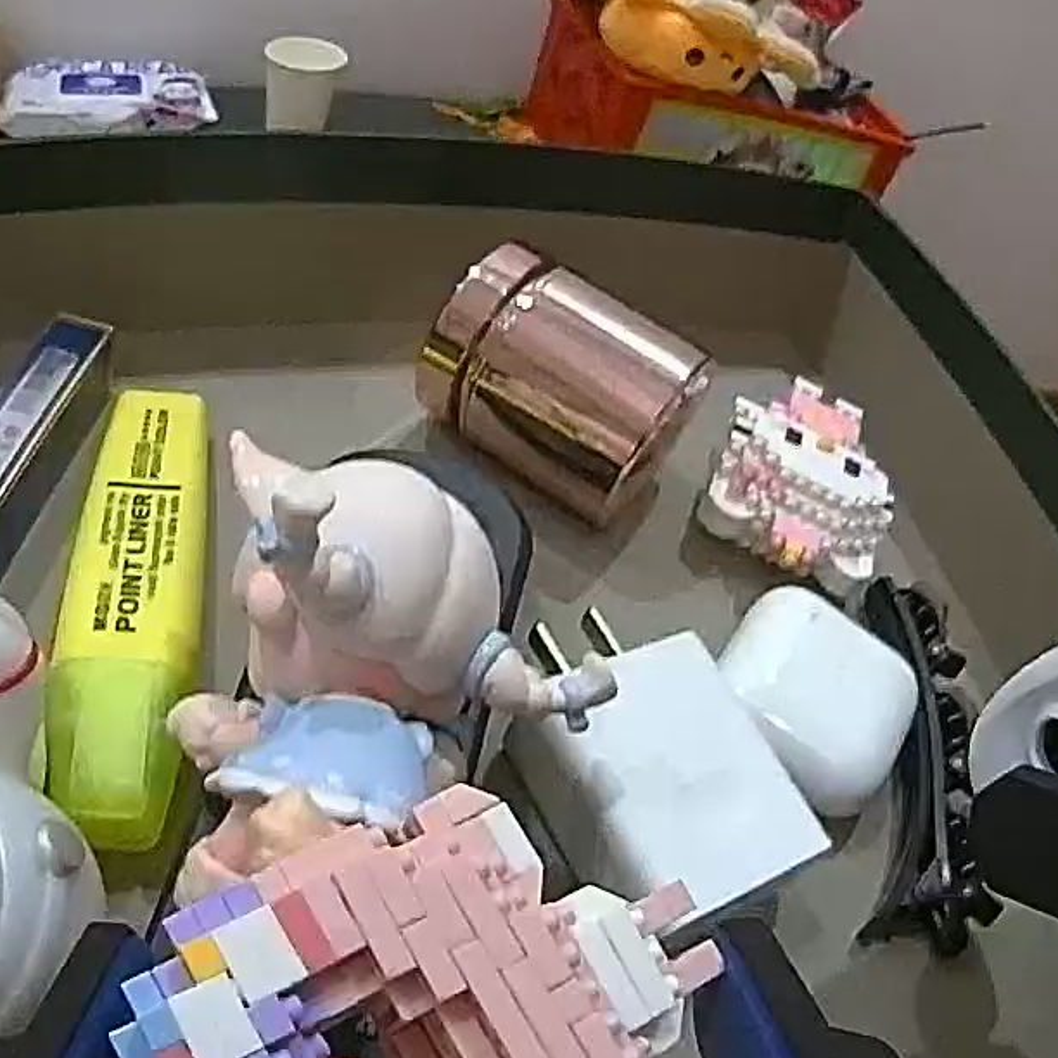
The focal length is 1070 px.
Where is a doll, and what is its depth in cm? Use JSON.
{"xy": [369, 585], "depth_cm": 14.4}
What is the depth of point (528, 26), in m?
0.965
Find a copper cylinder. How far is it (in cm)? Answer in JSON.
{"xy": [560, 382], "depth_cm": 21.3}
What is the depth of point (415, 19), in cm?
93.6
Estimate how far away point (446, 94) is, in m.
1.020
